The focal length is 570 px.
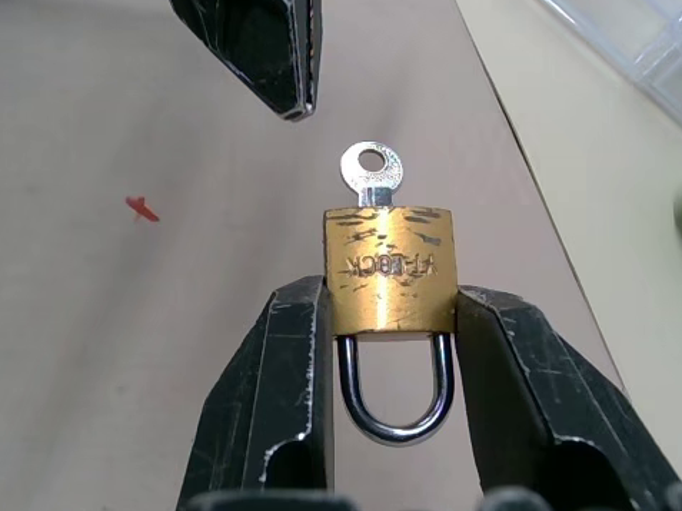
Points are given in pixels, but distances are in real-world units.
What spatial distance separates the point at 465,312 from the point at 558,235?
0.230m

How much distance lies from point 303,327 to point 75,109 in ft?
0.698

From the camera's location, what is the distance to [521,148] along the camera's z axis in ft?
1.088

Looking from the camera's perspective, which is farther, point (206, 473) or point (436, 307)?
point (436, 307)

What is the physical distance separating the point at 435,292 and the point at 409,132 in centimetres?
21.9

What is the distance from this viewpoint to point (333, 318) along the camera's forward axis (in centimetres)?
10.4

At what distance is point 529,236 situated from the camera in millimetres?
299

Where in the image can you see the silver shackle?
(393, 390)

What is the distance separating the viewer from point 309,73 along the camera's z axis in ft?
0.358

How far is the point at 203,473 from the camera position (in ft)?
0.201

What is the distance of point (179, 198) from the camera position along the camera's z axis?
0.245 m

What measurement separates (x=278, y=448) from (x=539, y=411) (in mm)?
30

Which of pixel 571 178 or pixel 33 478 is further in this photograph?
pixel 571 178

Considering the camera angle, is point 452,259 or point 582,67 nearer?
point 452,259

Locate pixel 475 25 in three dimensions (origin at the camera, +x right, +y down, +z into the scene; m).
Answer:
(0.087, -0.149, 0.371)

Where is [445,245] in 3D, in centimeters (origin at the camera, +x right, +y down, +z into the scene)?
(2.0, -0.2, 10.7)

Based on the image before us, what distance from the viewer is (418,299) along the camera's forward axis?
0.103 m

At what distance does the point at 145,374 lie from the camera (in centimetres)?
20.8
